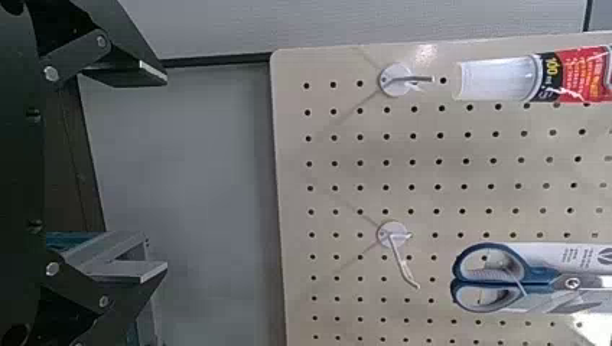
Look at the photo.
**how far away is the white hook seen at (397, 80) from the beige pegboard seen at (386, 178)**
107 mm

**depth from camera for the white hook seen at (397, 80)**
327 mm

